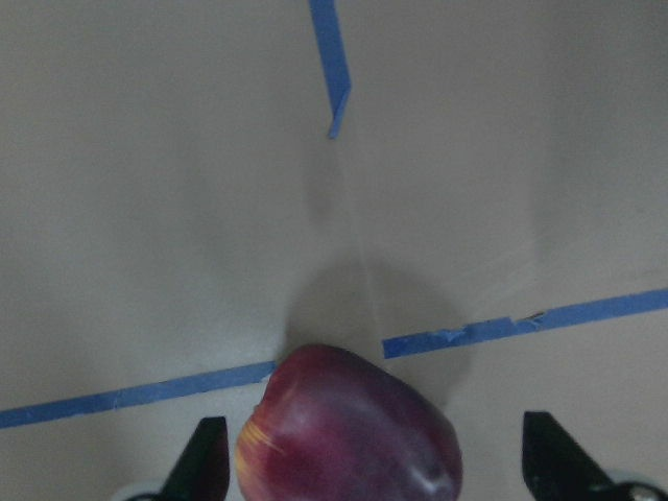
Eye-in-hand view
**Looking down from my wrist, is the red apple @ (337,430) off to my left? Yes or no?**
Yes

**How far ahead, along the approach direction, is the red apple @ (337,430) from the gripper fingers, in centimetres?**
2.1 centimetres

